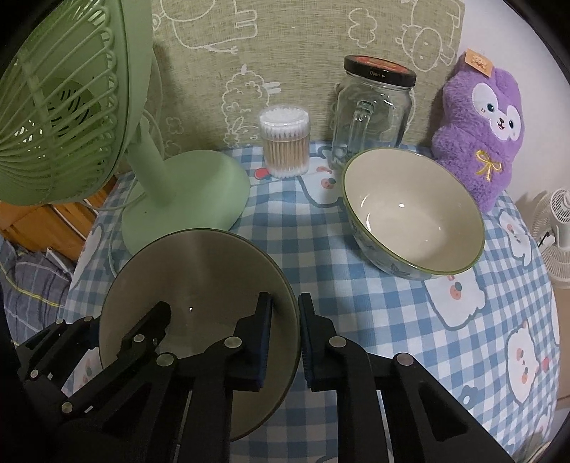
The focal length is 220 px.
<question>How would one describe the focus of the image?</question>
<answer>Generally sharp and clear</answer>
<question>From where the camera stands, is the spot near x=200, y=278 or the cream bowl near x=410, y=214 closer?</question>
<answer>the spot near x=200, y=278</answer>
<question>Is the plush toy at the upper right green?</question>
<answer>No, the plush toy is purple.</answer>
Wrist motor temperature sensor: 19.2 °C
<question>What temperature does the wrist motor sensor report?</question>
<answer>The wrist motor temperature sensor reports 19.2 °C.</answer>
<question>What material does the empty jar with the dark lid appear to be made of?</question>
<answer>Clear glass</answer>
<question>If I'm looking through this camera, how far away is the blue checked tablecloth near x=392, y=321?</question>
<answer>Estimated at 15.9 centimetres.</answer>
